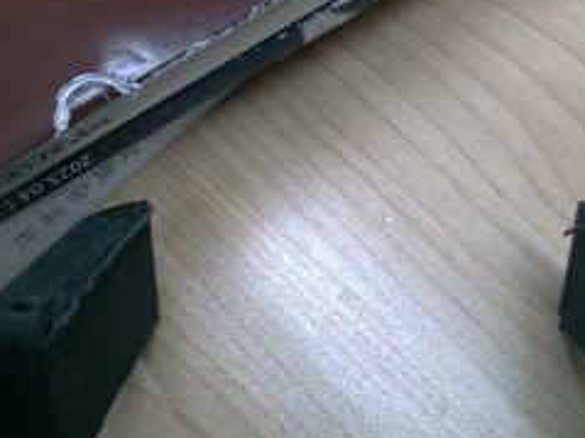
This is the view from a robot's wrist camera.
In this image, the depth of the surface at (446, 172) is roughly 117 millimetres.
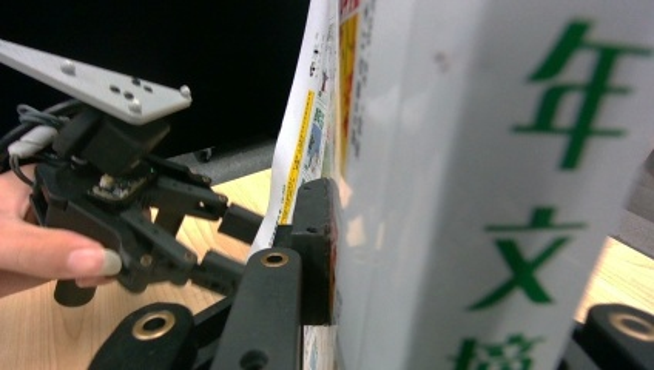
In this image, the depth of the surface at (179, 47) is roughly 1092 millimetres.
